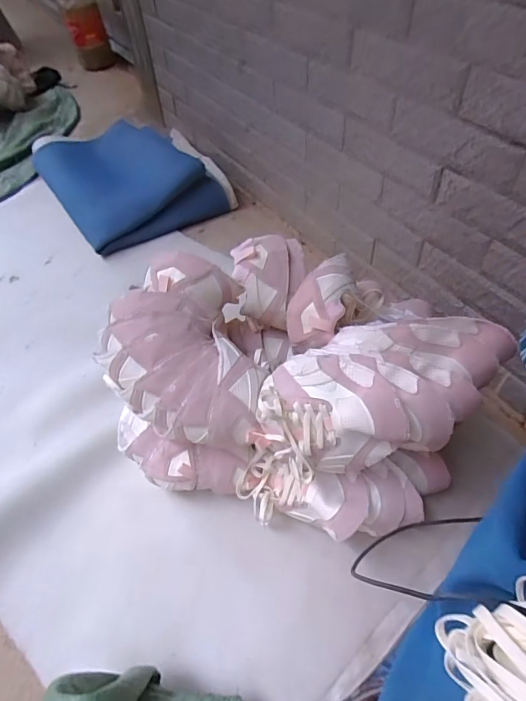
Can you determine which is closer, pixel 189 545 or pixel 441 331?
pixel 441 331

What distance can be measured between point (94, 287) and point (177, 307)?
2.037 ft

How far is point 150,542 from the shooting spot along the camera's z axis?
0.686 m

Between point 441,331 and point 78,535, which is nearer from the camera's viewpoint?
point 441,331

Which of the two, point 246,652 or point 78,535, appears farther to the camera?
point 78,535

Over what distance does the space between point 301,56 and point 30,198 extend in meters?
0.982

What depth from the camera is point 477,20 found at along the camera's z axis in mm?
588

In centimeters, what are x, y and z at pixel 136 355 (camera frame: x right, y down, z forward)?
(-16.8, 1.0, 59.1)

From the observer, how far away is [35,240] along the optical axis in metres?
1.323

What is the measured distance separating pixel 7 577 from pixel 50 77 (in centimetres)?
239.4

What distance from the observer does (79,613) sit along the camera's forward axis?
2.033ft

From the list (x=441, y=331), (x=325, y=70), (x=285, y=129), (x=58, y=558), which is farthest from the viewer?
(x=285, y=129)

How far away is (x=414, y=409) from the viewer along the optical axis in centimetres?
47.6

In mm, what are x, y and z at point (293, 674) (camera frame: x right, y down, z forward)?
(42, 439, 546)

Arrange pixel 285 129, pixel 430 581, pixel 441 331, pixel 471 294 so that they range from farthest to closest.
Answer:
pixel 285 129
pixel 471 294
pixel 430 581
pixel 441 331

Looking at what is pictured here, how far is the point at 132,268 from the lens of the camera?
1196mm

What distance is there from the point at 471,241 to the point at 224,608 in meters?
0.691

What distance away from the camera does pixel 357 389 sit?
49.7 centimetres

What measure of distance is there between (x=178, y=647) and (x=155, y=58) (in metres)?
1.800

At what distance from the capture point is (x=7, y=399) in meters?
0.923

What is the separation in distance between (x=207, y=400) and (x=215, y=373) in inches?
1.65

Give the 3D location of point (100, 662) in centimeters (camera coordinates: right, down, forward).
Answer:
(-22.6, 43.8, 57.9)

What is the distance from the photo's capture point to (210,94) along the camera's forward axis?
1376 mm
